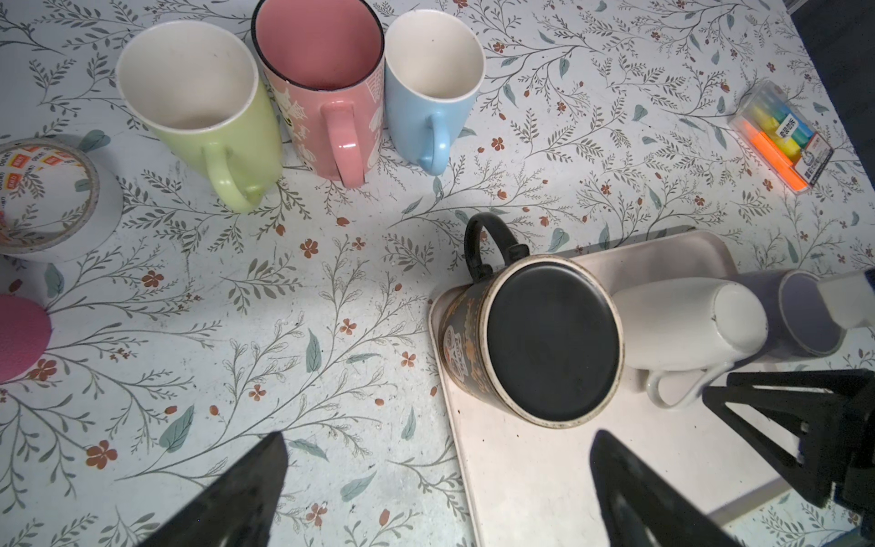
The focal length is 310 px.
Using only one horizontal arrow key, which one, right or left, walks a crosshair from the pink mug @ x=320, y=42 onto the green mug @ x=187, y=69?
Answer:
Left.
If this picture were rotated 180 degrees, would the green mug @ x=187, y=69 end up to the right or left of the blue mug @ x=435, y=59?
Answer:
Right.
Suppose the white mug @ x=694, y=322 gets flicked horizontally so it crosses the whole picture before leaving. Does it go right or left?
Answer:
Left.
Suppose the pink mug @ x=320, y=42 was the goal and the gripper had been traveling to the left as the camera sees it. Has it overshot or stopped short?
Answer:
Stopped short.
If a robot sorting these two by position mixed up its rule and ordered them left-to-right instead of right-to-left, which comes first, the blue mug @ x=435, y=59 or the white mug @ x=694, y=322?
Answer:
The blue mug.
